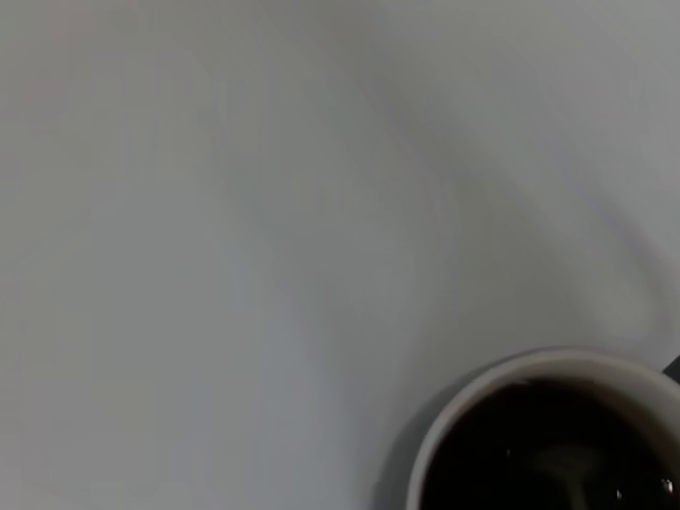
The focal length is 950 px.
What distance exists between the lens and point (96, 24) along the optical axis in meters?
0.344

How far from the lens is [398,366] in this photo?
0.304 metres

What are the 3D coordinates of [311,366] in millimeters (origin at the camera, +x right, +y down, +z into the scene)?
(-9, 36, 305)

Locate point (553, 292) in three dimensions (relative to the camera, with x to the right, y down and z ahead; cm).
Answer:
(7.1, 1.2, 31.1)

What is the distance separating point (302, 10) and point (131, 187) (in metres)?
0.088

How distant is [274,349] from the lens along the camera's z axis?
30.7 centimetres

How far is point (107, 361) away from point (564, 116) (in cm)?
17.4

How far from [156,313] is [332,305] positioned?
2.22 inches

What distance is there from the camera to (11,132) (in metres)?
0.331

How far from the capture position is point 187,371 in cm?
30.5

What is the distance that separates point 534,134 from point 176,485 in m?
0.166

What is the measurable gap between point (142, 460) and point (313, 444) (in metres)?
0.052

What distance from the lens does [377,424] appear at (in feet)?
0.981

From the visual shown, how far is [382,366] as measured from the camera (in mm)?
305

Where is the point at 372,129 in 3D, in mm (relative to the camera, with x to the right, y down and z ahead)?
(11, -44, 330)

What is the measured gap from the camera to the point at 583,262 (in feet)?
1.029

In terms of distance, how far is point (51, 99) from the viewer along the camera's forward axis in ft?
1.098

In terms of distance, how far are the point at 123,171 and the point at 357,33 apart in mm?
95
